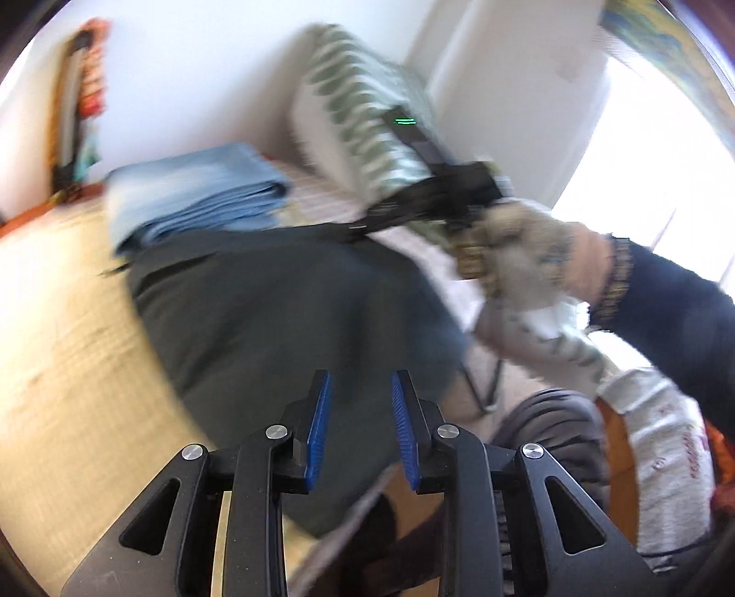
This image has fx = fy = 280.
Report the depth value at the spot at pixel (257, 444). 6.9 centimetres
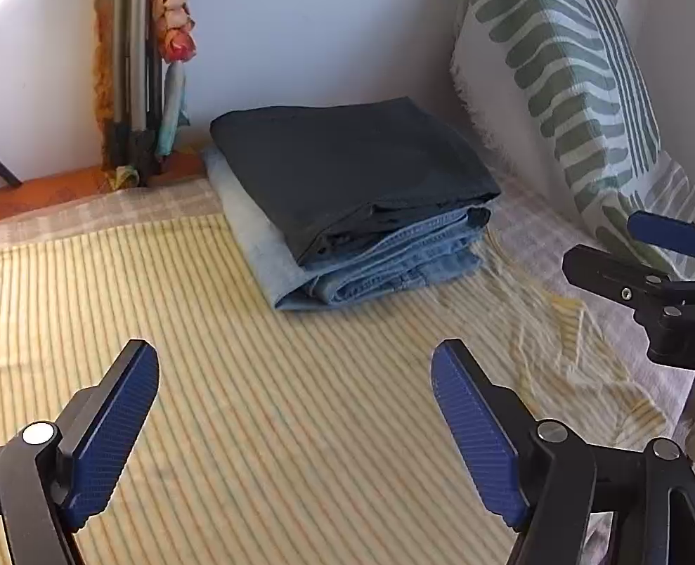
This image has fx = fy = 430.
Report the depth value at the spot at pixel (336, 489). 25.2 centimetres
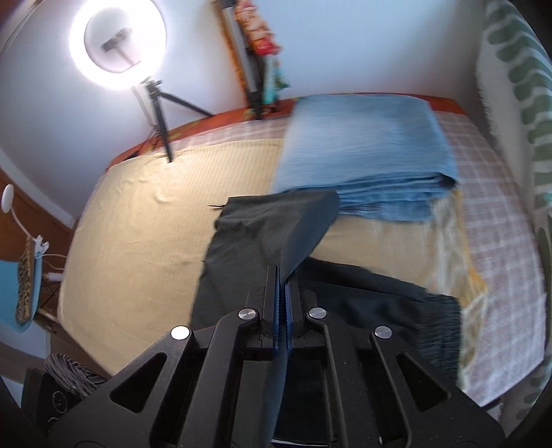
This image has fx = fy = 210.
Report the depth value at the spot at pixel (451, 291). 18.5 centimetres
